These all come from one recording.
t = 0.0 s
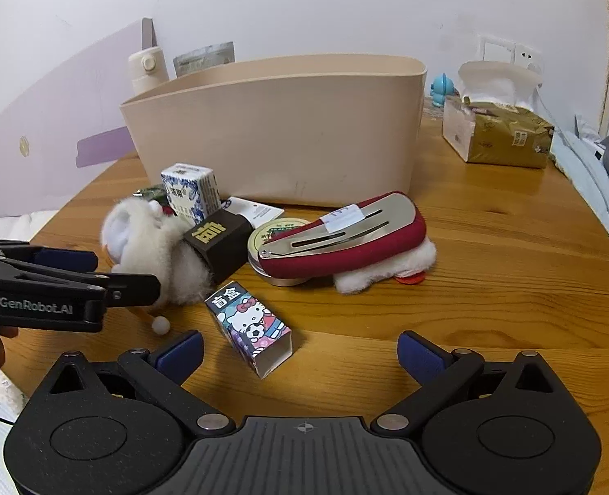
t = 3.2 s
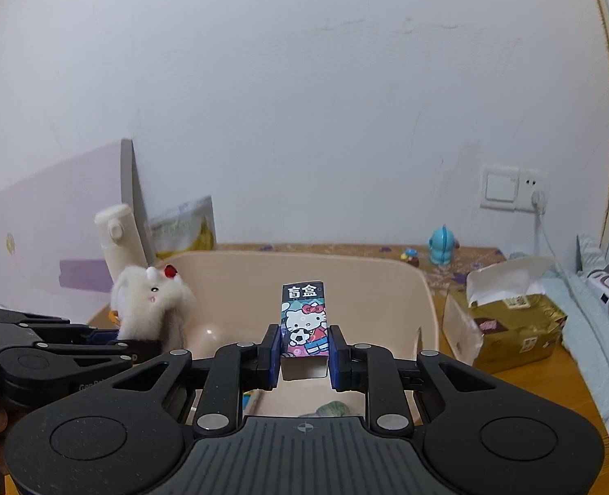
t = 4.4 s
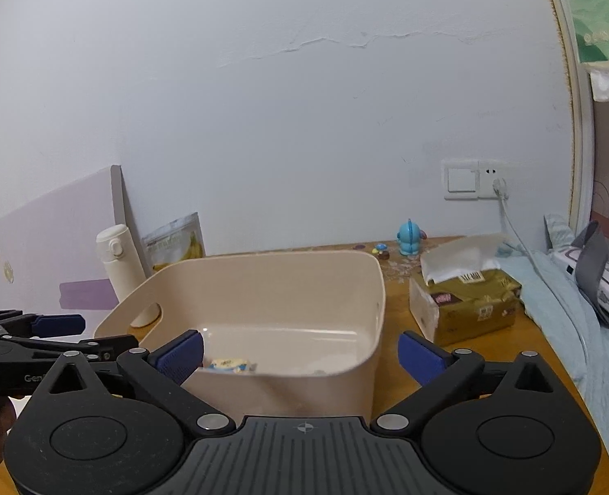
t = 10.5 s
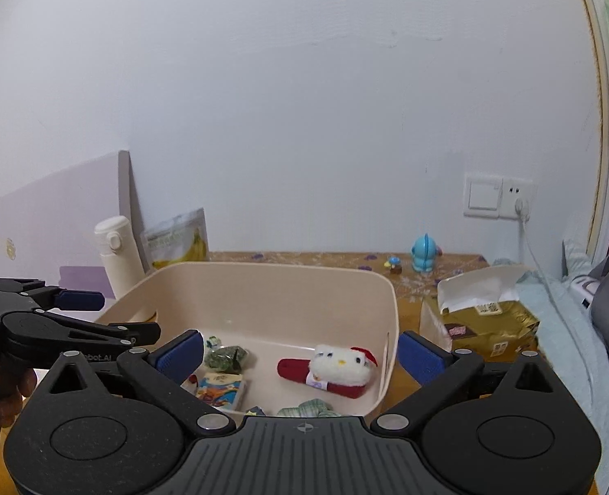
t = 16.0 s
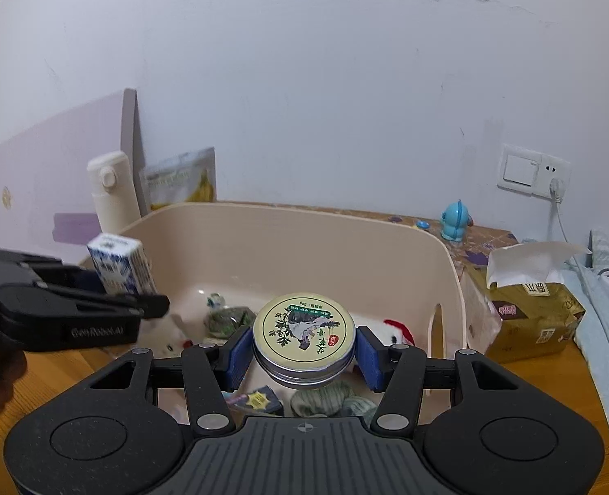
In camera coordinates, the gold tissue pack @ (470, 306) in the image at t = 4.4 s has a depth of 32.1 cm.
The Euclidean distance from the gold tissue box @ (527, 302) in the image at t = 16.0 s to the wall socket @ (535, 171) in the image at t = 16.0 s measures 39.6 cm.
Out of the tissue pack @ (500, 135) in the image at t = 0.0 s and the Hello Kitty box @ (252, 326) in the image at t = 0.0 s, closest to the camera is the Hello Kitty box.
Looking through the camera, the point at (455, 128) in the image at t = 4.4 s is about 57.6 cm away.
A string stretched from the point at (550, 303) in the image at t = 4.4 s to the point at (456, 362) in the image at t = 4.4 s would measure 43.3 cm.
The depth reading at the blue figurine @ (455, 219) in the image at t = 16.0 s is 47.4 cm.
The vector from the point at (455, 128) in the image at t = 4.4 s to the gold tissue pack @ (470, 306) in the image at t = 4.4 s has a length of 43.8 cm.
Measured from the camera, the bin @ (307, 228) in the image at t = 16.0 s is 29.9 cm away.
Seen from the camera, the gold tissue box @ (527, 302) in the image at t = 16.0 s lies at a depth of 24.2 cm.
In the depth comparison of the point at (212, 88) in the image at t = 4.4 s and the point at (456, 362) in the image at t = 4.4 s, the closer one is the point at (456, 362) in the image at t = 4.4 s.
